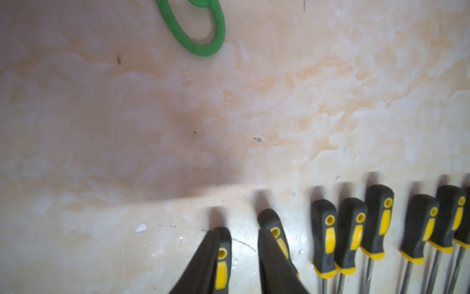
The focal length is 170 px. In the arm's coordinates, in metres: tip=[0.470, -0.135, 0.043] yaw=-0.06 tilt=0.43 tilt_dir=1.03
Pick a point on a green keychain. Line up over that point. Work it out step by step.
Green keychain: at (201, 33)
Spot straight below the gripper: (229, 212)
Gap right in the image: about -0.019 m
Gap up in the image: about 0.116 m
Image right, in the arm's axes = (cos(yaw), sin(yaw)) = (cos(-0.06), sin(-0.06)) = (0.998, -0.060)
Image up, in the arm's axes = (-sin(yaw), cos(yaw)) = (0.060, 0.998)
Move = gap right * image right + gap up * image up = -0.019 * (0.998, -0.060) + 0.116 * (0.060, 0.998) = (-0.012, 0.117) m
Goal = tip + move = (0.470, -0.135) + (-0.012, 0.117) = (0.458, -0.018) m
Distance to move = sqrt((-0.012)^2 + 0.117^2) = 0.118 m
Lined up before moving (within 0.02 m)? 0.118 >= 0.02, so no
